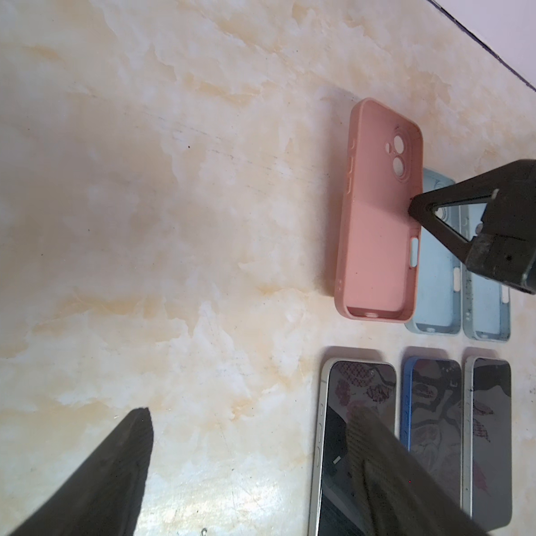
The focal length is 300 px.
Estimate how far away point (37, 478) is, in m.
0.14
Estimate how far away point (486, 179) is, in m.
0.19
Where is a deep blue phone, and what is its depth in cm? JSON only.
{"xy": [433, 393], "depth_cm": 26.6}
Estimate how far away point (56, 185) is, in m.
0.16
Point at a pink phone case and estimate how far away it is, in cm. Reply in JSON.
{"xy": [376, 274], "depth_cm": 22.6}
